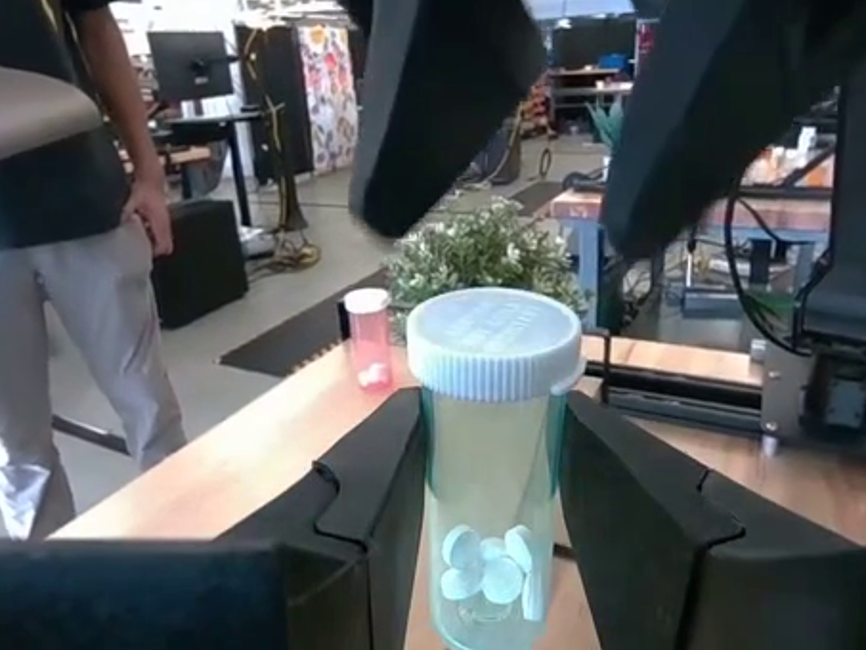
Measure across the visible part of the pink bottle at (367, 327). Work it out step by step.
True size: about 6.3 cm
Edges: (366, 289), (370, 388)
Size in the image = sqrt((370 - 366)^2 + (388 - 289)^2) = 99 px
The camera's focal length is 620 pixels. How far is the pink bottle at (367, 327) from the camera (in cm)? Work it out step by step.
Depth = focal length * true size / size in the image = 620 * 6.3 / 99 = 39.5 cm
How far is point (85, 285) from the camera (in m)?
1.14
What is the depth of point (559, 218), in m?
1.62
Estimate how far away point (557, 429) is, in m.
0.10
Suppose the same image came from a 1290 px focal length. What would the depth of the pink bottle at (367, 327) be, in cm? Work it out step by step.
Depth = focal length * true size / size in the image = 1290 * 6.3 / 99 = 82.1 cm
